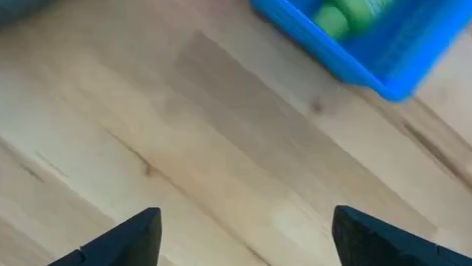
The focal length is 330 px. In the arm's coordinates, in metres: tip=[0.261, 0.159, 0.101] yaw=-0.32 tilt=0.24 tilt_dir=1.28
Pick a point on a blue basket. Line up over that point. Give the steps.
Blue basket: pixel (383, 59)
Going straight down, the gripper lands at: (241, 179)
Error right in the picture ≈ 0.087 m
Error up in the picture ≈ 0.077 m
Picture right, in the arm's axes = (cos(yaw), sin(yaw)) = (cos(-0.32), sin(-0.32)) = (0.949, -0.315)
Picture up, in the arm's axes = (-sin(yaw), cos(yaw)) = (0.315, 0.949)
Move = error right × picture right + error up × picture up = 0.087 × (0.949, -0.315) + 0.077 × (0.315, 0.949) = (0.107, 0.046) m
Target = tip + move = (0.261, 0.159) + (0.107, 0.046) = (0.368, 0.205) m
Length of the move = √(0.107² + 0.046²) = 0.116 m
Already lined up (within 0.02 m)? 0.116 ≥ 0.02, so no
